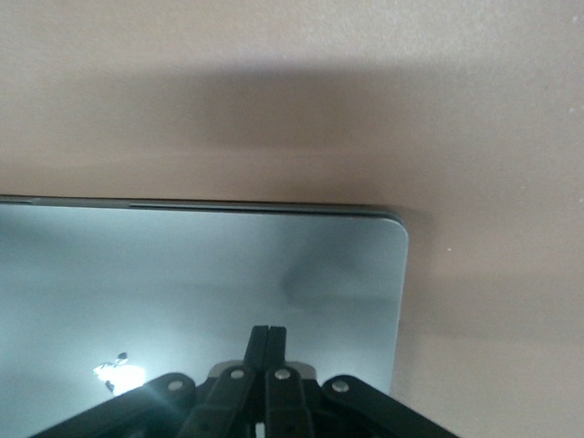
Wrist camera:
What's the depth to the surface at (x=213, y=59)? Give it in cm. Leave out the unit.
14.0
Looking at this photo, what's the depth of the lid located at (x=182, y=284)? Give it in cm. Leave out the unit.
17.5
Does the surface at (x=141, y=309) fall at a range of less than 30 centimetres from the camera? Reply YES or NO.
YES
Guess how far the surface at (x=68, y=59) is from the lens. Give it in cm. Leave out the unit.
14.7
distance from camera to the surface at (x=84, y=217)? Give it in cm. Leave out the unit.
16.8
